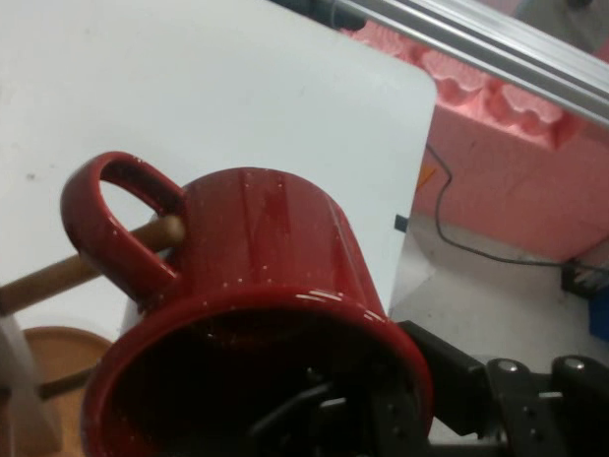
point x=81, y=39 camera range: 572 mm
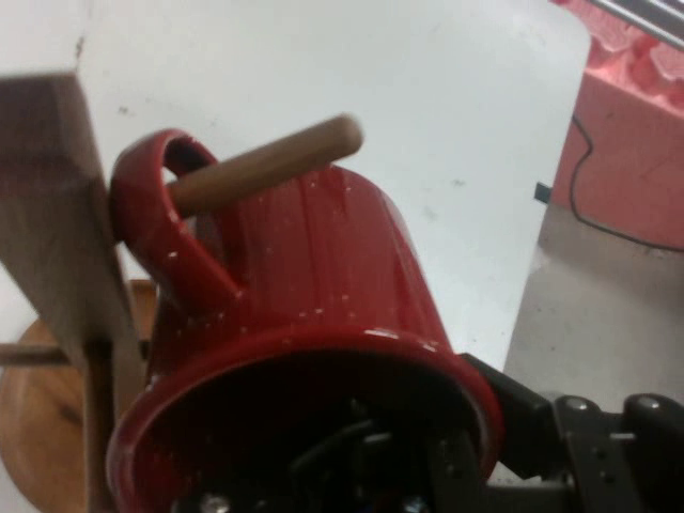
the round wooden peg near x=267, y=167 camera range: 127 mm
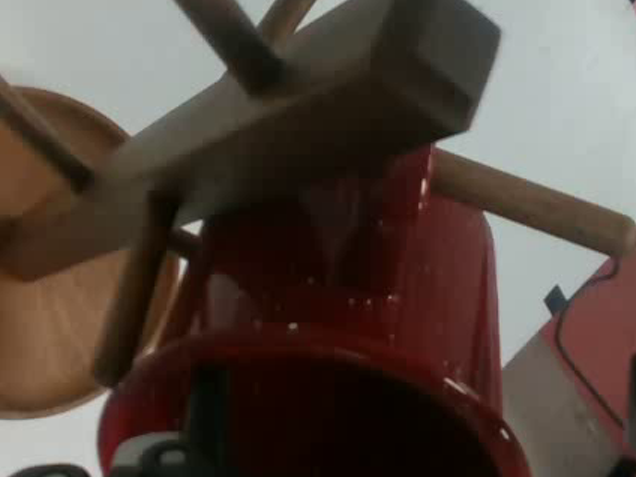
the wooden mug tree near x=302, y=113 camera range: 166 mm
